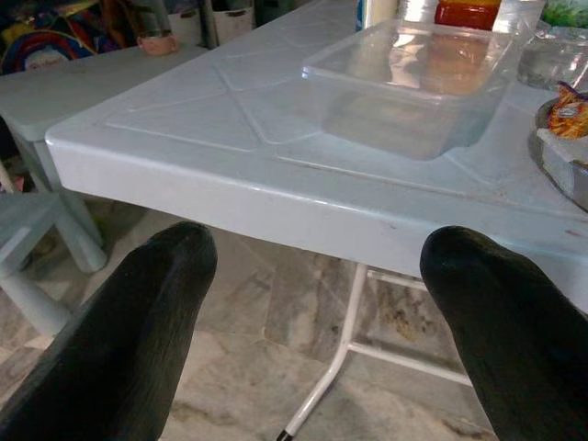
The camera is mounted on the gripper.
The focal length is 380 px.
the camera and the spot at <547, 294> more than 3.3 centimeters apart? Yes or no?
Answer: yes
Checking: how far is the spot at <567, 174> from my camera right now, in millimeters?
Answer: 204
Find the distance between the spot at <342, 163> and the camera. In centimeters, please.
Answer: 23.5
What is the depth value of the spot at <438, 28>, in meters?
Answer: 0.333
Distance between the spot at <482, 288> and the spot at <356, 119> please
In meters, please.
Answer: 0.185
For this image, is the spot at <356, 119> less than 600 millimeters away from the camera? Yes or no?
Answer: yes
